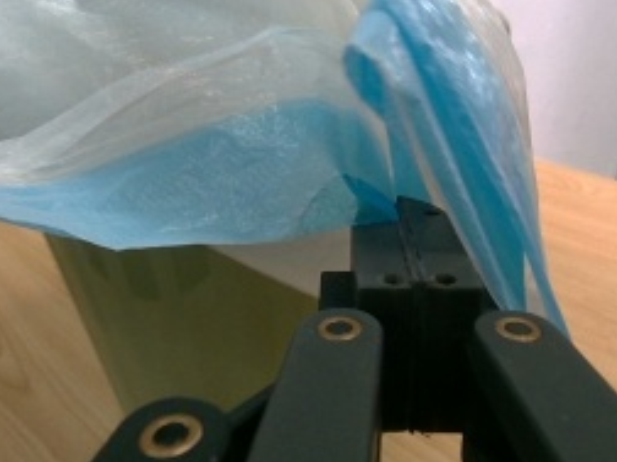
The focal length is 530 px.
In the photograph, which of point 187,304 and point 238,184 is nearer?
point 238,184

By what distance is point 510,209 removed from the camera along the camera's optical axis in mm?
106

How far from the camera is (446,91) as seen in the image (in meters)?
0.097

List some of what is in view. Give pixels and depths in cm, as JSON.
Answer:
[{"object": "bag", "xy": [199, 103], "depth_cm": 11.6}, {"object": "bin", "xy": [162, 333], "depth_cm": 20.3}]

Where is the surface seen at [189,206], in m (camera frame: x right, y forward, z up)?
(-0.024, 0.111, 0.005)

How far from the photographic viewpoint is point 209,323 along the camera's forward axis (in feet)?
0.622

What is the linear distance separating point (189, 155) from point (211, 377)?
120 mm

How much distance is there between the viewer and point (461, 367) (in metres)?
0.079

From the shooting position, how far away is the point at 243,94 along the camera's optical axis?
114mm

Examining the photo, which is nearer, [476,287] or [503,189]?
[476,287]

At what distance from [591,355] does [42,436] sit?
1.013 feet

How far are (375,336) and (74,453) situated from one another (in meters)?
0.258

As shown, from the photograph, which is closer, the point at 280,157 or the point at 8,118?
the point at 280,157

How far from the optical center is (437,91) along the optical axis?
0.322 ft

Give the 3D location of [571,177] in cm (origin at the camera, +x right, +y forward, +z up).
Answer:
(27.0, 52.3, 5.5)

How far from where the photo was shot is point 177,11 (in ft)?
0.460

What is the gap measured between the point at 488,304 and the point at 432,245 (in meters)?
0.015

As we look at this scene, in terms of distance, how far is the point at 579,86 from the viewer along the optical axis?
166.6 cm
